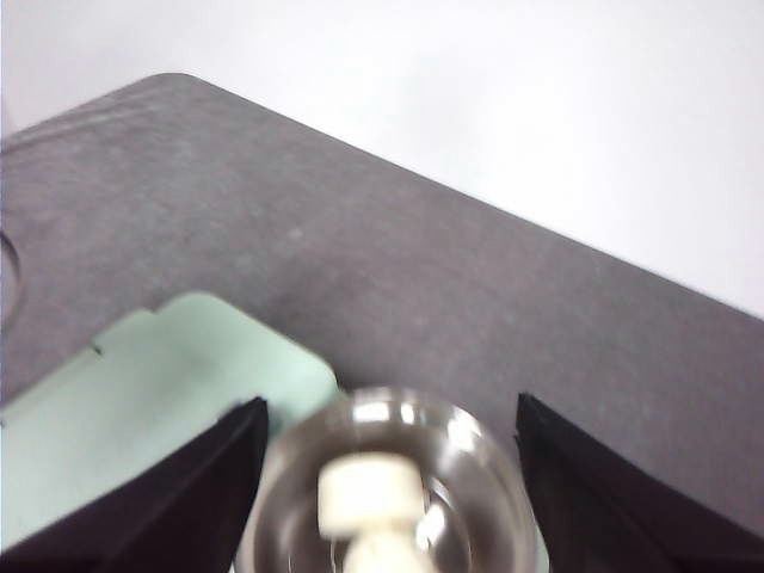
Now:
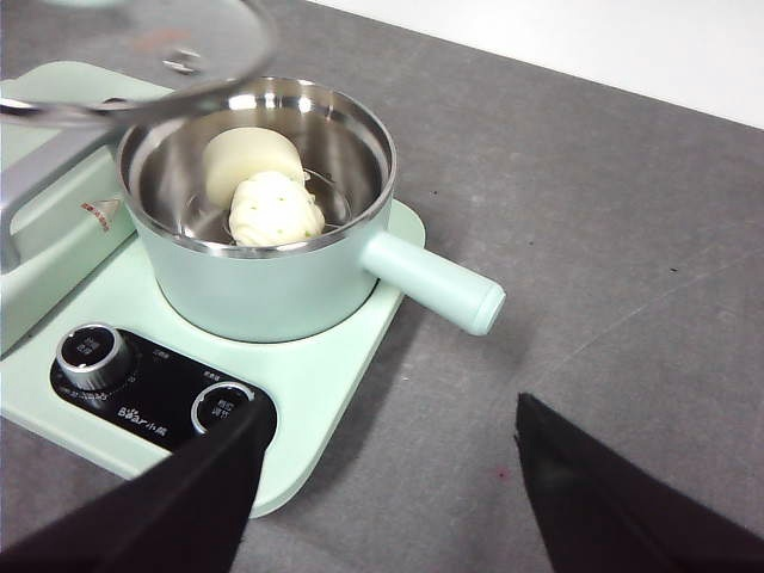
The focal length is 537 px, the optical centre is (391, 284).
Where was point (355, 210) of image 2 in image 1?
[475, 565]
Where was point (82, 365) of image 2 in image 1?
out of view
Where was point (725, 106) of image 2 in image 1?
out of view
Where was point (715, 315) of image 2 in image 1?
out of view
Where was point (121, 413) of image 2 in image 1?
out of view
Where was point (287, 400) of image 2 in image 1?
out of view
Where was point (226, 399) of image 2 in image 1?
out of view
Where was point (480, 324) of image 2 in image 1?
out of view
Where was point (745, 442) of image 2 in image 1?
out of view
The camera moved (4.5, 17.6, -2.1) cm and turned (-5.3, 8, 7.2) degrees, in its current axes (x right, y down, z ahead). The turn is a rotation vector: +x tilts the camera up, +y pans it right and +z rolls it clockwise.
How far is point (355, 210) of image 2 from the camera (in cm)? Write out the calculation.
In image 1: (475, 565)
Lens distortion: small
Without the rotation = (475, 565) rotated by (5.3, -8, -7.2) degrees = (427, 494)
Disparity in y = 494 − 210 = 284 px
Pixels from centre = 494 − 284 = 210 px
Depth = (focal length × move down − pixels from centre × move ahead) / disparity = (537 × 17.6 − 210 × (-2.1)) / 284 = (9451.2 − (-441)) / 284 = 9892.2 / 284 = 34.8 cm
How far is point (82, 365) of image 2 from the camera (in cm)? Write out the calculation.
In image 1: out of view, so can't triangulate
Depth ≈ 28.8 cm
